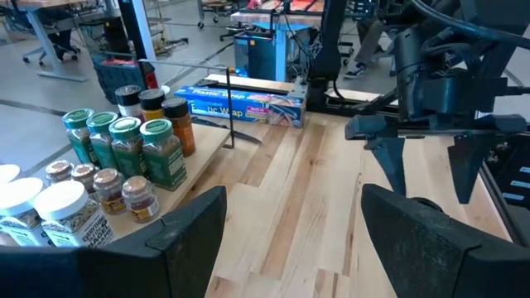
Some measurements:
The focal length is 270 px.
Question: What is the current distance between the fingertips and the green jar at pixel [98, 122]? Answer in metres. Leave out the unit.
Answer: 0.391

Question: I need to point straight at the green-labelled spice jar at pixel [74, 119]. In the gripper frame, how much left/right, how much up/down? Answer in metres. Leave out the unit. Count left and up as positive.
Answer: (0.305, -0.038)

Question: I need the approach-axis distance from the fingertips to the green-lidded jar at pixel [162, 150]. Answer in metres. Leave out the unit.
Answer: 0.265

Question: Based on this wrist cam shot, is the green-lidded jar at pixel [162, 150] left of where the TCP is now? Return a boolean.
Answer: True

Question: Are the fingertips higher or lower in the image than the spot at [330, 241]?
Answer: Higher

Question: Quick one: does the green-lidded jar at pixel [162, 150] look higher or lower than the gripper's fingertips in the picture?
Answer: Higher

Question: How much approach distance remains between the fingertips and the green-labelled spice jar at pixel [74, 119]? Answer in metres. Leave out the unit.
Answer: 0.300

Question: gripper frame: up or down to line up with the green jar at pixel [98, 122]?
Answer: down

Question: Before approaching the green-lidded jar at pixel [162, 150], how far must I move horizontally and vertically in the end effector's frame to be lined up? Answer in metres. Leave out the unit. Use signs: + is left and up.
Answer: (0.161, -0.074)

